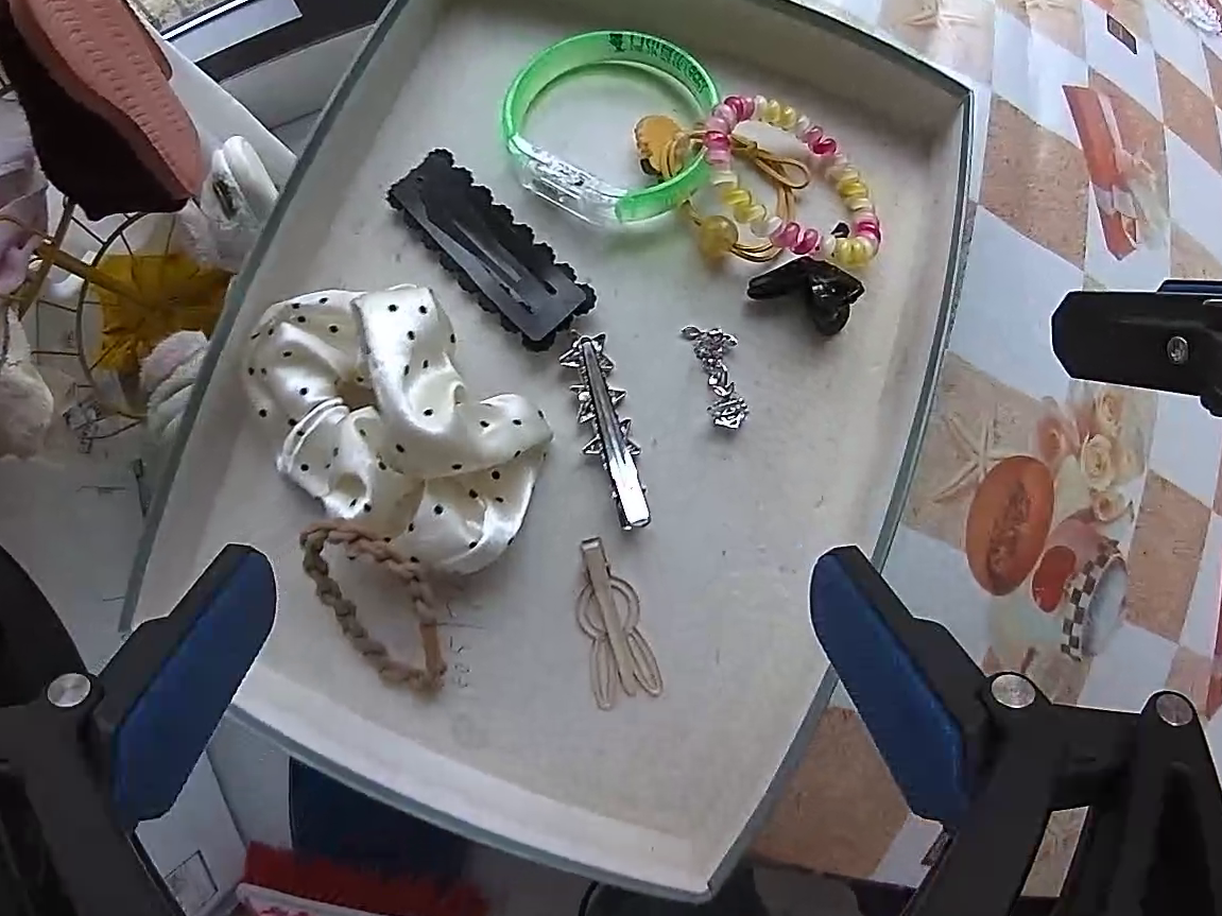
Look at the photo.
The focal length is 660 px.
Turn this picture through a full turn: is the white polka-dot fabric scrunchie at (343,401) then on the left or right of it? -> left
Would the white polka-dot fabric scrunchie have to move leftward in the picture to reach its centre? -> no
